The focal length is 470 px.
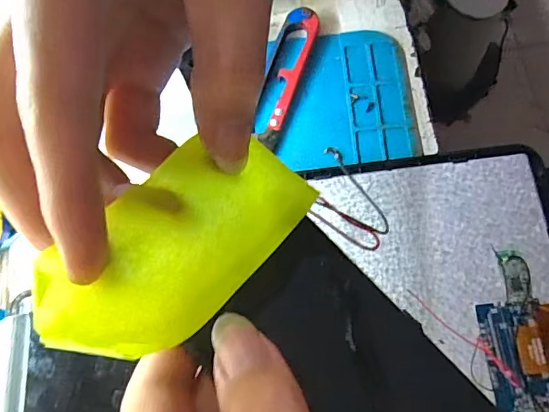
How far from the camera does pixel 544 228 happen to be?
0.746 feet

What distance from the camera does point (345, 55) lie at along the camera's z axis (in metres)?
0.277

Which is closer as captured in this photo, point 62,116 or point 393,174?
point 62,116

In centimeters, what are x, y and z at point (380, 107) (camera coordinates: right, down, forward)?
(5.9, -5.5, 26.4)

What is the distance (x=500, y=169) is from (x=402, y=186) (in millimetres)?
51

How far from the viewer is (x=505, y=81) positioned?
44.16 inches

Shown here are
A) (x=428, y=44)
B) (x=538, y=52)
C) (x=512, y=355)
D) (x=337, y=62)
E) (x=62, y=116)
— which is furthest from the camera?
(x=538, y=52)

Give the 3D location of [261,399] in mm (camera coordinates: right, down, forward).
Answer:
(-3, 52, 127)

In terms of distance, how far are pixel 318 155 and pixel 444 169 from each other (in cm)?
6.6

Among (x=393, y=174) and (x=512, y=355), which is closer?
(x=512, y=355)

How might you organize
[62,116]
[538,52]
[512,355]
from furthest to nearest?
[538,52], [512,355], [62,116]

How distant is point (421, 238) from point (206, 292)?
12.8 cm

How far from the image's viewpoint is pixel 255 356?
0.141 metres

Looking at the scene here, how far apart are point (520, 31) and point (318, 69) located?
1.122m

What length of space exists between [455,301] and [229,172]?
13.0cm

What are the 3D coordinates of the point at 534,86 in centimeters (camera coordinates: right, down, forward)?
(62.0, -28.5, 112.1)

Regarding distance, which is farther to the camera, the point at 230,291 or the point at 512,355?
the point at 512,355

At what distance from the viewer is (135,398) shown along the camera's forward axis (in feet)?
0.447

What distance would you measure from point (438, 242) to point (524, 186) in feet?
0.174

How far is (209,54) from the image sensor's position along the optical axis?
0.138 meters

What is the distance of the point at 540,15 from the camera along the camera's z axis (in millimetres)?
1137

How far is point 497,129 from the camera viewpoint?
1.159 meters

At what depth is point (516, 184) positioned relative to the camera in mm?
238
